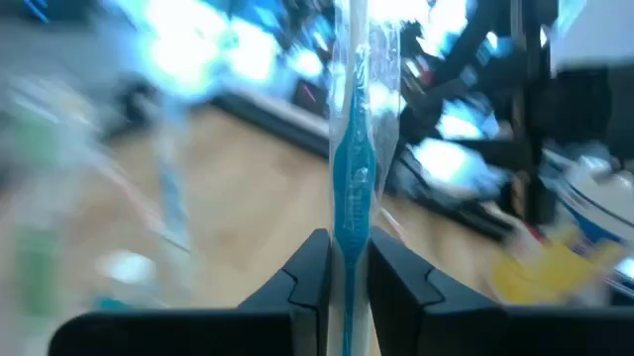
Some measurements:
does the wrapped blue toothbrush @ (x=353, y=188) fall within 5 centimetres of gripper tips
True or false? True
